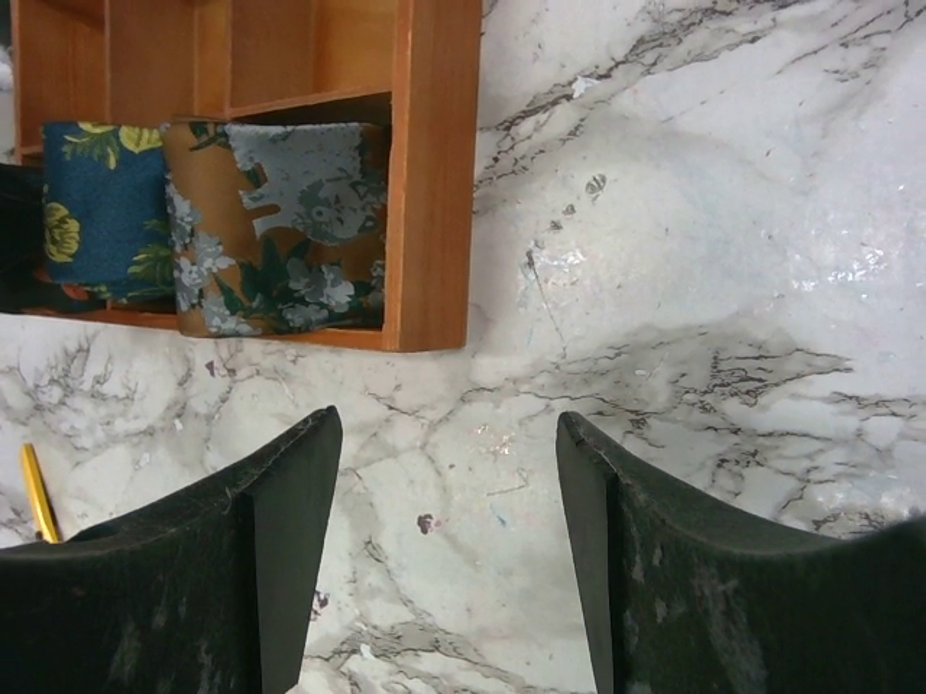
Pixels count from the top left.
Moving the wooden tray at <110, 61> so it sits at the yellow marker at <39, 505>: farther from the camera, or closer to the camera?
farther
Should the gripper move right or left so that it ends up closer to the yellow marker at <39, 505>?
left
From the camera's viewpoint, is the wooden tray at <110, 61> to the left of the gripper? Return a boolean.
true
